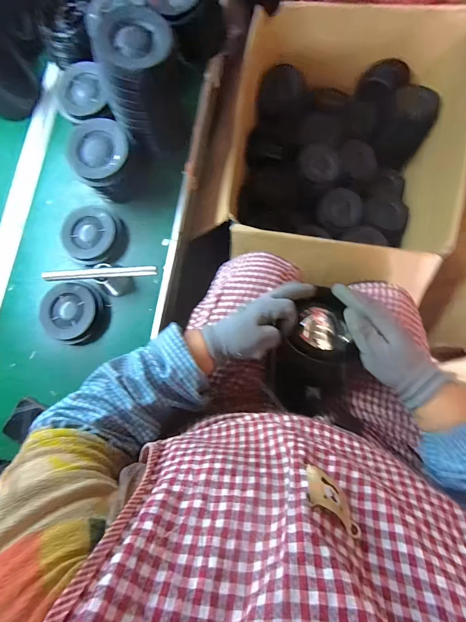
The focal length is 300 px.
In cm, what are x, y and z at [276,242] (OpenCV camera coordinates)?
(9.1, -14.2, 61.3)

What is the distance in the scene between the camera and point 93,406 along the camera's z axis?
324 mm

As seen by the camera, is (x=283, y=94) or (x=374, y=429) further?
(x=283, y=94)

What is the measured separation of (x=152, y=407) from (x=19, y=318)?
0.420m

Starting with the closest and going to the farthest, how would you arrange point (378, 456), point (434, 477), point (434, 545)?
point (434, 545), point (378, 456), point (434, 477)

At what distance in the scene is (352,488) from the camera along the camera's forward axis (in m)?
0.239

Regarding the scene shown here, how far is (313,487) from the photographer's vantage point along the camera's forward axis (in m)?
0.216

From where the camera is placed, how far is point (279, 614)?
152 millimetres

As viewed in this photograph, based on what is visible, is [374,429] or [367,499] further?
[374,429]

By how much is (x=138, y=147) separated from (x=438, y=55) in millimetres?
766

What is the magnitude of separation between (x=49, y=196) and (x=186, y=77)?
1.293ft

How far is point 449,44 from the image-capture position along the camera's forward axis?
69.6 centimetres

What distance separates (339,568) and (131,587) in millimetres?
118

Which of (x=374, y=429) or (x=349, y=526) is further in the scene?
(x=374, y=429)

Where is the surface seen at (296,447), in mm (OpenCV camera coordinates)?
(55, 118, 257)

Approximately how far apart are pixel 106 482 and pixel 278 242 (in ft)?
1.638

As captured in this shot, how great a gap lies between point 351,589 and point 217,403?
28.6cm

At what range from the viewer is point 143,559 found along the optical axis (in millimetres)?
177

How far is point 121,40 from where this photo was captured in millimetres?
449

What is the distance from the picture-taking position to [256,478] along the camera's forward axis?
23.8 cm

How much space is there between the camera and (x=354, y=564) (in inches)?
7.34

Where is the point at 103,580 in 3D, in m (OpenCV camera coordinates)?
(-0.069, 0.145, 0.159)

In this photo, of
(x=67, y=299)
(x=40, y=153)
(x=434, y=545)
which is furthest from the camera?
(x=40, y=153)
